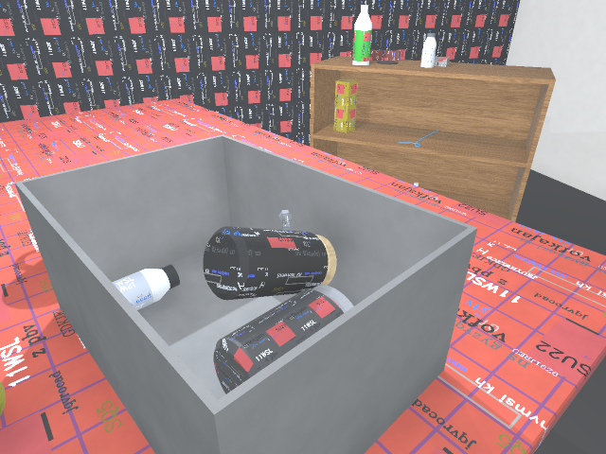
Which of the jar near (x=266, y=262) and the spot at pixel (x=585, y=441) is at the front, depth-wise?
The nearer one is the jar near (x=266, y=262).
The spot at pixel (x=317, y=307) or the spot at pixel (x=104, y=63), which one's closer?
The spot at pixel (x=317, y=307), it seems.
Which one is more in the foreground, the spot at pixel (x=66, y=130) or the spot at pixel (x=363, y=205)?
The spot at pixel (x=363, y=205) is nearer the lens.
